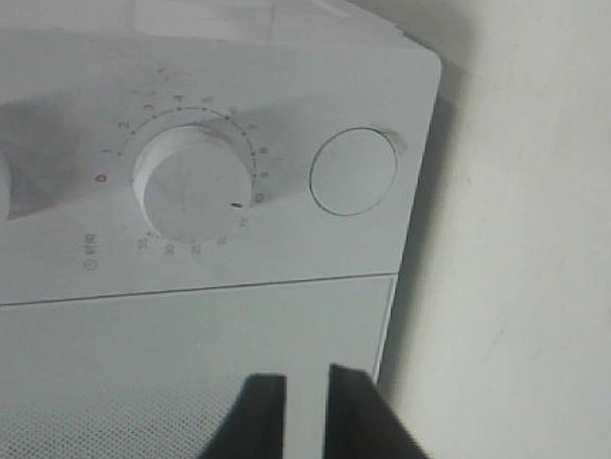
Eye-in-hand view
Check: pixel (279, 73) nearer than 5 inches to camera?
no

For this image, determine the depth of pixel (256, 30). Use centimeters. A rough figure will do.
about 25 centimeters

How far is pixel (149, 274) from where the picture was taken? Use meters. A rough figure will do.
about 0.26 meters

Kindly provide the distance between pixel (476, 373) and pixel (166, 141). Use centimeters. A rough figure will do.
about 15 centimeters

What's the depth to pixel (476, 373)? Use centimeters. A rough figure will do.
about 28 centimeters

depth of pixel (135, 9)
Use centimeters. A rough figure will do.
about 25 centimeters

